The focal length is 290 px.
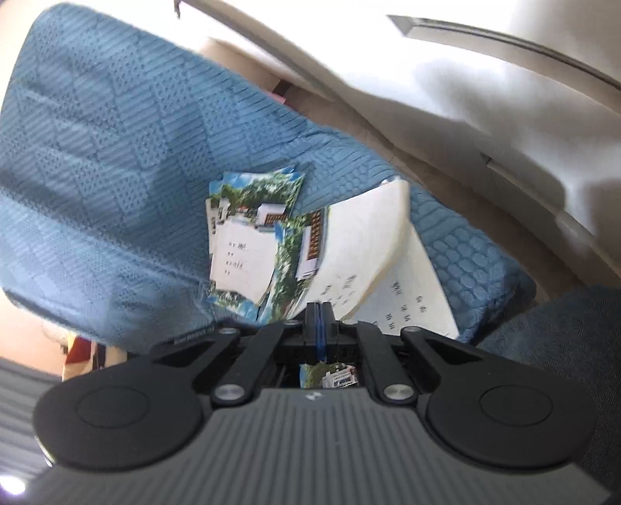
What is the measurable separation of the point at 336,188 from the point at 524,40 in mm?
250

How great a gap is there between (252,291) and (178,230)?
17.7 centimetres

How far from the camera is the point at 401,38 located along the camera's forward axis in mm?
184

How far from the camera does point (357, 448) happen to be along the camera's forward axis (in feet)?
0.14

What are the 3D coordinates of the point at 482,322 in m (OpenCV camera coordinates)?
(0.116, 0.054, 0.172)

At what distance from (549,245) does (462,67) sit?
35.8cm

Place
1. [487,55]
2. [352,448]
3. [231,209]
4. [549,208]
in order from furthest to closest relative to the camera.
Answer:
1. [231,209]
2. [549,208]
3. [487,55]
4. [352,448]

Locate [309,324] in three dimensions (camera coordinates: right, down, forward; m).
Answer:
(-0.002, 0.030, 0.105)

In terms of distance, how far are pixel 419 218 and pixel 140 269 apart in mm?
490

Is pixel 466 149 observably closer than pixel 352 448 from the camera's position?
No

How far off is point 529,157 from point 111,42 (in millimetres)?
499

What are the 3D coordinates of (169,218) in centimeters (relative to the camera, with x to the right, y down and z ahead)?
(-24.0, -4.3, 43.3)

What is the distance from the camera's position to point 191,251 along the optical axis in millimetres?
475

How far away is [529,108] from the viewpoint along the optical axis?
0.14 m

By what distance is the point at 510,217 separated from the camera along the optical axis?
442mm

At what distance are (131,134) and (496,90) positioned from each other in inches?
17.16

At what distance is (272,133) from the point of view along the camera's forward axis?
402 mm

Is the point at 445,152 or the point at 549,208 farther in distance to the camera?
the point at 445,152

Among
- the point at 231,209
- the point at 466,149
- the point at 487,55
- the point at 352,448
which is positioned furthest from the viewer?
the point at 231,209

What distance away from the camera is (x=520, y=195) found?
29.5cm

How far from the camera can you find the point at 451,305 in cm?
18.8

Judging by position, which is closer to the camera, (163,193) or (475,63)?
(475,63)

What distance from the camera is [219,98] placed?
34.5 cm
